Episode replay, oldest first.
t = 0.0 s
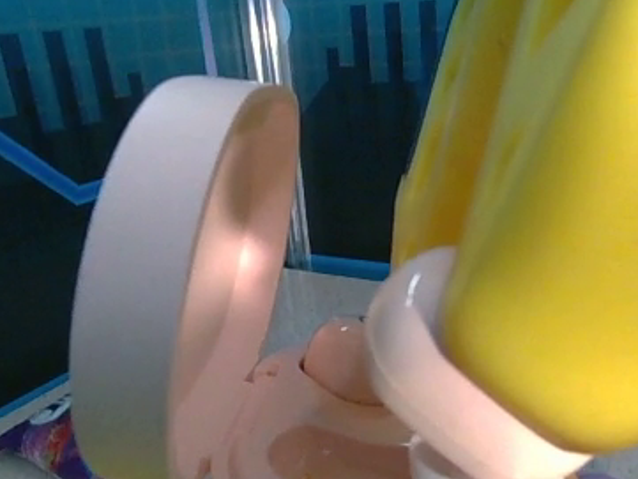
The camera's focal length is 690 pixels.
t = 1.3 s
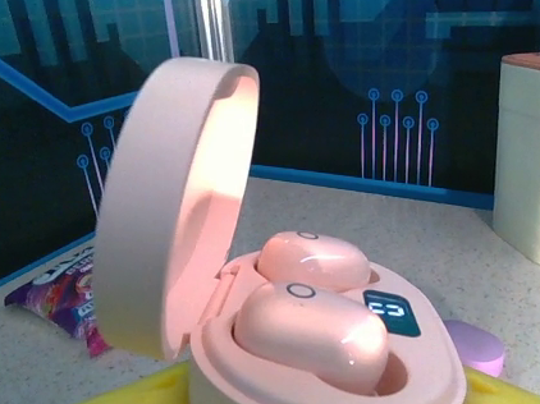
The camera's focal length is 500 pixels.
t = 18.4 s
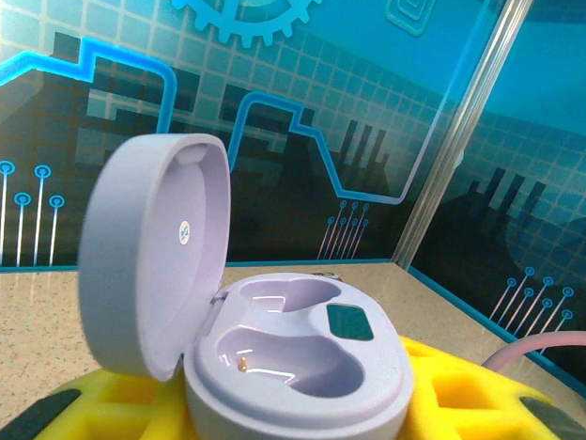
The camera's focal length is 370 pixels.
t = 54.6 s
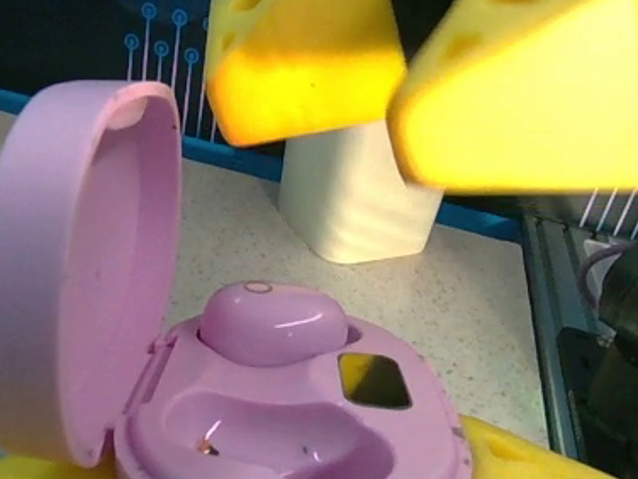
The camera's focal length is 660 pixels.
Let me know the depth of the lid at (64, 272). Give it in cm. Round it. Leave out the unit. 5
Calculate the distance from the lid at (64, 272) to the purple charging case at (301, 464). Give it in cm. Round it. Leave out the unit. 4
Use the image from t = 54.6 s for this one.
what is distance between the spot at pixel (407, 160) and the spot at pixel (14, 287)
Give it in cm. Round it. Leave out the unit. 6
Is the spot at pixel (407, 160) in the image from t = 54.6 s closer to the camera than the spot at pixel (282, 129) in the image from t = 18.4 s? yes
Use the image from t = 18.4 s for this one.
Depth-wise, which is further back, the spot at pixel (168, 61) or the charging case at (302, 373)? spot at pixel (168, 61)
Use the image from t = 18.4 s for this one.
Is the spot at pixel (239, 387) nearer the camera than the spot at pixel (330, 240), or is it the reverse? spot at pixel (239, 387)
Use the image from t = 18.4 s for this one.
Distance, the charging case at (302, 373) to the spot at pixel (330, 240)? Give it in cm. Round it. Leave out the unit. 76
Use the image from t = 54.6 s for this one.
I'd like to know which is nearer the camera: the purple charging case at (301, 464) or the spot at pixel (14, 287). spot at pixel (14, 287)
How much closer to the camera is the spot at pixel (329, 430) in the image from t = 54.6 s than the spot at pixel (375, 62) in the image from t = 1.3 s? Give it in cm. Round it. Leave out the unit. 65
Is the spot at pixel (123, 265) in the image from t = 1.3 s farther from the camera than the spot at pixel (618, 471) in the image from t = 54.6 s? no
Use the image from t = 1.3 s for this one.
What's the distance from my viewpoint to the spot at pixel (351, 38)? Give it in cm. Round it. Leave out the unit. 73
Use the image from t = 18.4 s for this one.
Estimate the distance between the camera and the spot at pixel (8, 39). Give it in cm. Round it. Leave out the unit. 39
